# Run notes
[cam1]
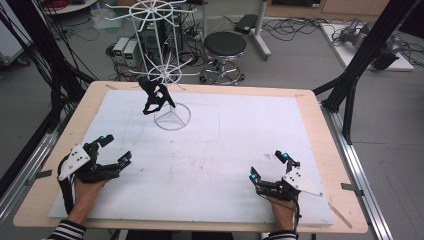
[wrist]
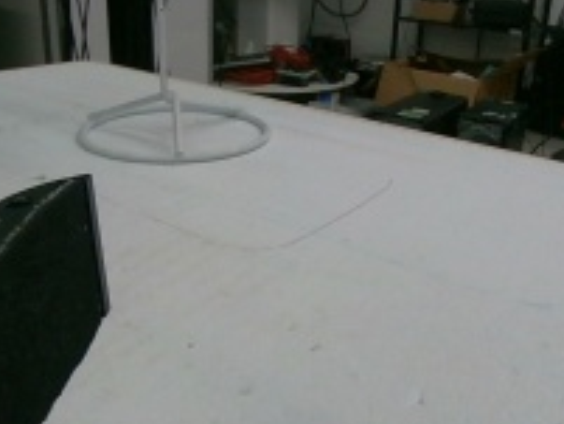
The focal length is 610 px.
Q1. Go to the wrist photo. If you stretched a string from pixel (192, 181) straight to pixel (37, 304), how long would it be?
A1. about 29.9 cm

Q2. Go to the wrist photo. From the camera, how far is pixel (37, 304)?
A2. about 7.6 cm

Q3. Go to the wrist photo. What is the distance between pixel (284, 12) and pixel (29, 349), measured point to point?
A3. about 318.4 cm

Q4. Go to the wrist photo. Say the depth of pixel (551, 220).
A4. about 32.7 cm

